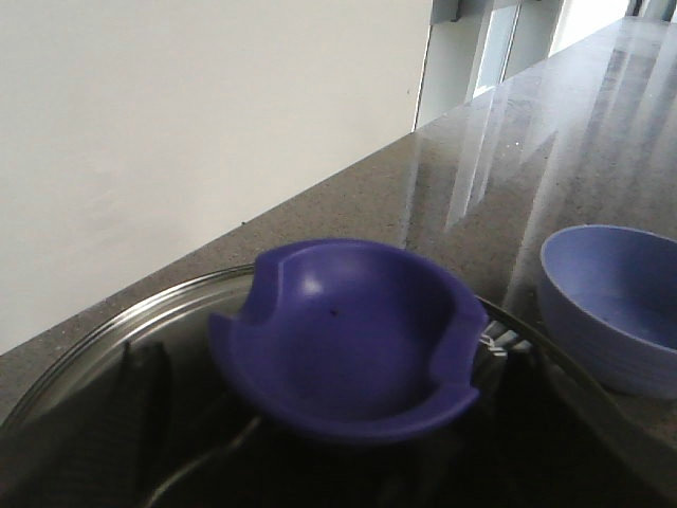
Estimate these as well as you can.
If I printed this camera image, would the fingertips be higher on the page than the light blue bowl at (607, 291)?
No.
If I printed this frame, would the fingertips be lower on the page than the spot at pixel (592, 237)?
Yes.
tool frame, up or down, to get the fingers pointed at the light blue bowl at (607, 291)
Down.
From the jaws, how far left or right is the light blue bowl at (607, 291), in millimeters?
Right: 227 mm.
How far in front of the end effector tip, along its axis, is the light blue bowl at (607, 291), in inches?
About 11 in.
